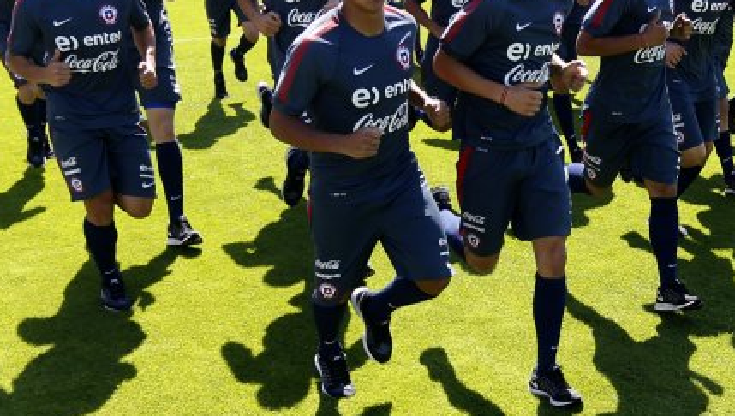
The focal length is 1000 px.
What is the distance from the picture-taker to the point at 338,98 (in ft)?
15.7

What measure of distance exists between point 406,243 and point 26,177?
18.5 ft

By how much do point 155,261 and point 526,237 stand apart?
131 inches

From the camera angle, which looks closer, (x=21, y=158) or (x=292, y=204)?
(x=292, y=204)

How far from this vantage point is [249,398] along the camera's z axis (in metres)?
5.52

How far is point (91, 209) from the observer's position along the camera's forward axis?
663cm

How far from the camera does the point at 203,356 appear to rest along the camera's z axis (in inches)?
236

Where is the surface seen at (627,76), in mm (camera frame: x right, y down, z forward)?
(1588, -807, 5928)

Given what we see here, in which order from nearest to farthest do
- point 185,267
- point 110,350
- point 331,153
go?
point 331,153
point 110,350
point 185,267

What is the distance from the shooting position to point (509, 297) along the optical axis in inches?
256

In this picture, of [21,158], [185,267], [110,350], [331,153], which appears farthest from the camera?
[21,158]

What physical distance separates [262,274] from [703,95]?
132 inches

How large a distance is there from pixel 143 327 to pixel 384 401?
182 centimetres

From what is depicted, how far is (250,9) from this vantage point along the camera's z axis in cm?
810

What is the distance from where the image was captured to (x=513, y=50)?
504 cm

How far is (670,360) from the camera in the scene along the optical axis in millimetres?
5515

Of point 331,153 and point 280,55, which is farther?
point 280,55

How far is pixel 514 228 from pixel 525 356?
0.84 metres

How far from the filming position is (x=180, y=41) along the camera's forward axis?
15849mm

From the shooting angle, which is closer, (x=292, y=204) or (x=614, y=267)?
(x=614, y=267)

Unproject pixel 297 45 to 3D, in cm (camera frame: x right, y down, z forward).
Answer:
(-32, -75, 468)

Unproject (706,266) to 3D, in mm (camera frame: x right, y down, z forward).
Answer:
(2387, 418, 6792)

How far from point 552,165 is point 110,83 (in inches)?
120
